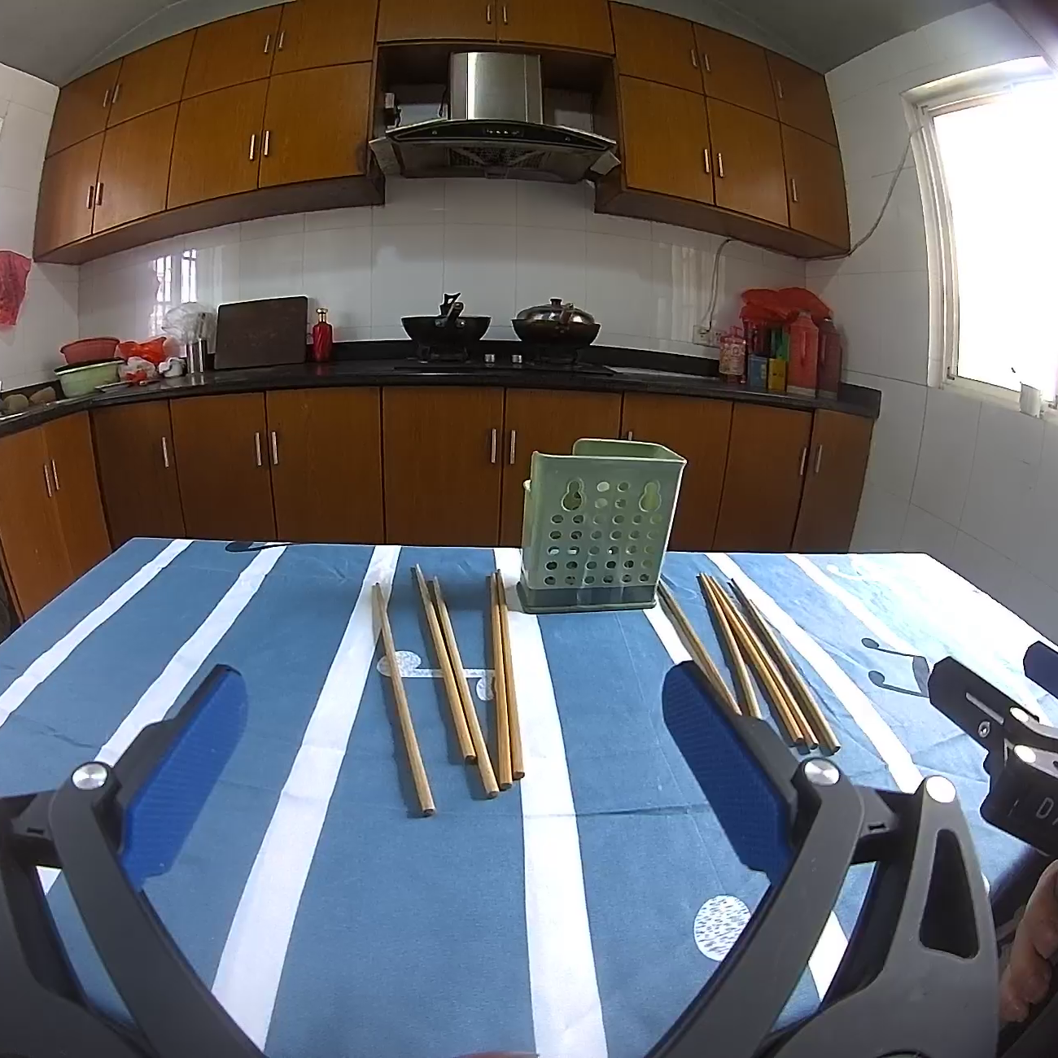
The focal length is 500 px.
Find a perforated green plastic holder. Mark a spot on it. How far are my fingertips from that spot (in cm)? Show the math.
Where the fingertips would meet: pixel (457, 661), depth ≈ 13.1 cm
Perforated green plastic holder: pixel (602, 504), depth ≈ 40.6 cm
Forward = object depth − fingertip depth = 40.6 − 13.1 = 27.5 cm
Right of the fingertips ≈ 12.1 cm
Down from the fingertips ≈ -5.6 cm
Straight-line distance = √(forward² + right² + down²) = √(27.5² + 12.1² + (-5.6)²) = 30.6 cm
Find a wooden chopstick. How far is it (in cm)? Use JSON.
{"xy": [380, 608], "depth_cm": 44.1}
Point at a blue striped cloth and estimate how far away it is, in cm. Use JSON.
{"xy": [561, 916], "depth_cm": 17.6}
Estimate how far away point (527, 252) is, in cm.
185.3
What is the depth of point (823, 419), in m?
1.501
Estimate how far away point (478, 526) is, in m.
1.669
